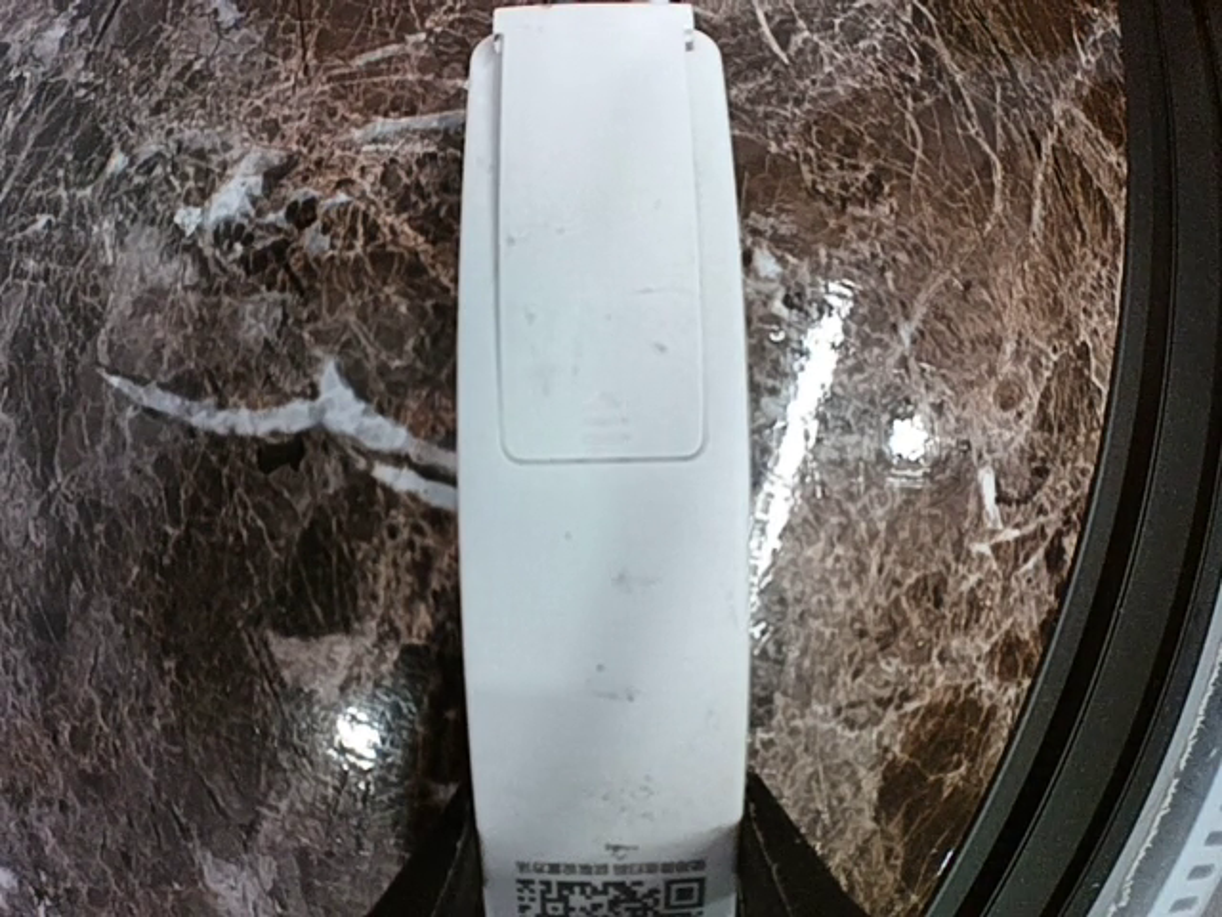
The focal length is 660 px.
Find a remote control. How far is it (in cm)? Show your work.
Pixel: (602, 575)
Opposite edges: (457, 458), (749, 458)
Span in pixels = 749 - 457 = 292 px
Physical span ≈ 3.5 cm
Depth = focal length × physical span / span in pixels = 660 × 3.5 / 292 = 7.9 cm
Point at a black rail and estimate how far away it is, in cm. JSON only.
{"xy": [1127, 575], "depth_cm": 10.5}
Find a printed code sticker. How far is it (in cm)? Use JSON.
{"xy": [611, 891], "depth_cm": 7.4}
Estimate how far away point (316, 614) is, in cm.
9.4
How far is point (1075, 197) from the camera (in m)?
0.106
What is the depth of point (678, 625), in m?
0.076
